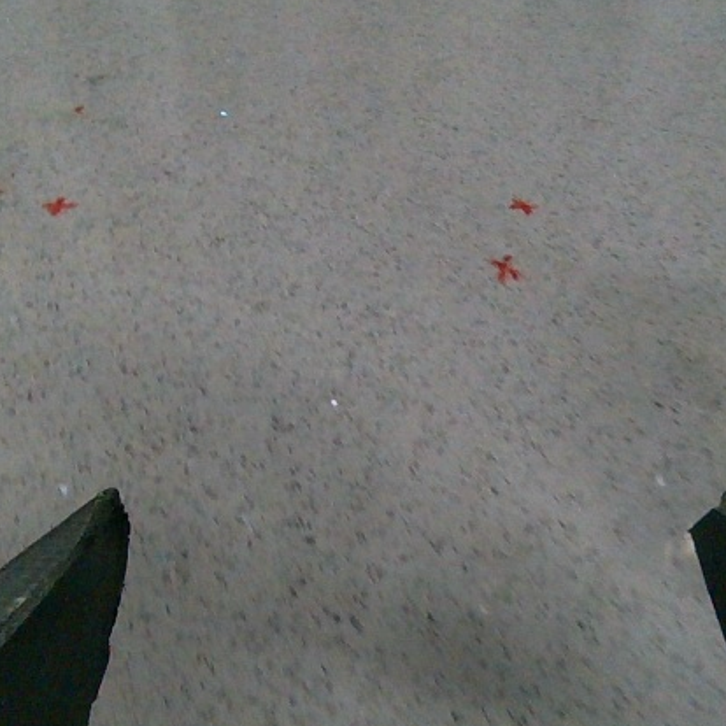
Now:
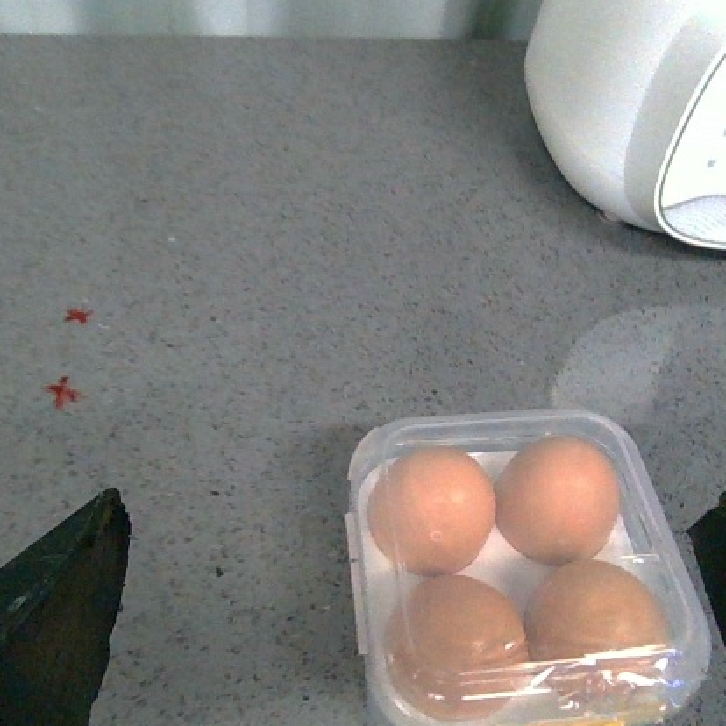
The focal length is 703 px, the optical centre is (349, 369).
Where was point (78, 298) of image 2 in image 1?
[522, 191]
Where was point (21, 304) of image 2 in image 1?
[470, 183]
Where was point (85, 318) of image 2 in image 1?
[529, 209]
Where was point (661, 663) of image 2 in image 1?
out of view
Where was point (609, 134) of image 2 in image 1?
out of view
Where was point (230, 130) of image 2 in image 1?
[682, 75]
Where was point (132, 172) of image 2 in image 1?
[579, 93]
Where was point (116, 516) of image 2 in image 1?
on the gripper
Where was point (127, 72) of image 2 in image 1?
[576, 6]
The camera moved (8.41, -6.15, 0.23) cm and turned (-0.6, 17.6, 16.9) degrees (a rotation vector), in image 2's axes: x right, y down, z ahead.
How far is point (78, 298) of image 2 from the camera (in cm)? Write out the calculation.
In image 1: (522, 191)
Lens distortion: small
Without the rotation = (522, 191) rotated by (0.6, -17.6, -16.9) degrees = (247, 176)
Parallax in x = 247 - 78 = 169 px
Pixels from centre = 247 - 349 = -102 px
Depth = (focal length · move right - pixels from centre · move ahead) / parallax = (703 · 8.41 - (-102) · 0.23) / 169 = (5912.23 - (-23.46)) / 169 = 5935.69 / 169 = 35.1 cm
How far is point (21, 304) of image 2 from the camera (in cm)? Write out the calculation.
In image 1: (470, 183)
Lens distortion: small
Without the rotation = (470, 183) rotated by (0.6, -17.6, -16.9) degrees = (194, 178)
Parallax in x = 194 - 21 = 173 px
Pixels from centre = 194 - 349 = -155 px
Depth = (focal length · move right - pixels from centre · move ahead) / parallax = (703 · 8.41 - (-155) · 0.23) / 173 = (5912.23 - (-35.65)) / 173 = 5947.88 / 173 = 34.4 cm
